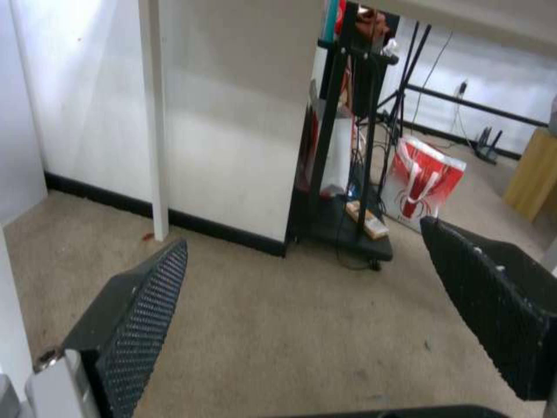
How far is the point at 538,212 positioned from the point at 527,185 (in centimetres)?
14.0

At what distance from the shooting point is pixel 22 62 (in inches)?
33.49

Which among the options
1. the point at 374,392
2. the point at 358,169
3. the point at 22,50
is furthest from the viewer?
the point at 358,169

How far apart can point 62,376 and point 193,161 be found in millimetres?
904

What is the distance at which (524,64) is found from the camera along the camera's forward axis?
243.4cm

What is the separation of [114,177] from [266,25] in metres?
0.658

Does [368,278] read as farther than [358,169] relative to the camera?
No

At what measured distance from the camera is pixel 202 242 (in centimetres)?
99.1

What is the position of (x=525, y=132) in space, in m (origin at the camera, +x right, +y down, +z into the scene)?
(2.314, -0.583, 2.624)

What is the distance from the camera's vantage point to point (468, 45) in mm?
2434

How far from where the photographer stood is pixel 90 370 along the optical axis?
0.221ft

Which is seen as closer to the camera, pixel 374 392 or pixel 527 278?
pixel 527 278

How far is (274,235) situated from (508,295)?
92.9cm

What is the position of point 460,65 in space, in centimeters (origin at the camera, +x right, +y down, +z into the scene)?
(162.3, -100.4, 250.2)

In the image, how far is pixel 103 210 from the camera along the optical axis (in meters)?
1.004

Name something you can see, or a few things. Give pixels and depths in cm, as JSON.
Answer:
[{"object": "red-and-white bag", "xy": [420, 186], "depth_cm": 126.4}]

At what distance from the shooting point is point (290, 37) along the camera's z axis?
2.470ft

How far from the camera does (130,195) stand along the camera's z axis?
1.009m
